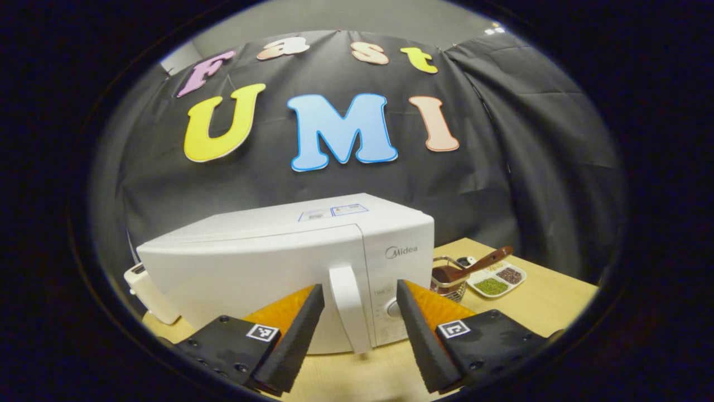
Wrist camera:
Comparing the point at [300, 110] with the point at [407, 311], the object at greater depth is the point at [300, 110].
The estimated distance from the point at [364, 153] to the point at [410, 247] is 20in.
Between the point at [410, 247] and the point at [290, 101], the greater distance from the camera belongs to the point at [290, 101].
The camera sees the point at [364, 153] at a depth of 24in.
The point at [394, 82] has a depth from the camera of 24in.
